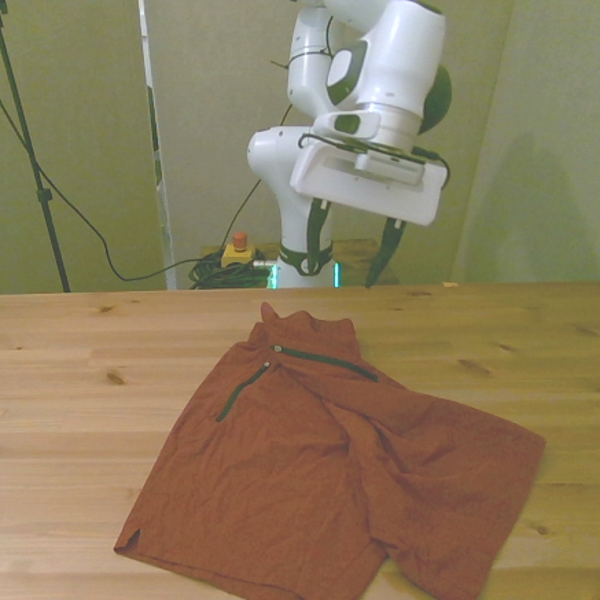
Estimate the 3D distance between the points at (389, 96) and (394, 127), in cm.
3.7
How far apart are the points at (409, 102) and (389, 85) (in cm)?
3.2
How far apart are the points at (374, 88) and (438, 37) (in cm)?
8.8
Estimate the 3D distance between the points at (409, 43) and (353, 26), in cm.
26.1
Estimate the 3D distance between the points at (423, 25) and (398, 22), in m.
0.030
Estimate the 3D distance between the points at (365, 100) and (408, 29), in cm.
8.8
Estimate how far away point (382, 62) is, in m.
0.657
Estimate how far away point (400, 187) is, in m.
0.698
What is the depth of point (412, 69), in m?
0.639
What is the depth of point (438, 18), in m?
0.634
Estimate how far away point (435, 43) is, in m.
0.636
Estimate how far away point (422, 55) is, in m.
0.636
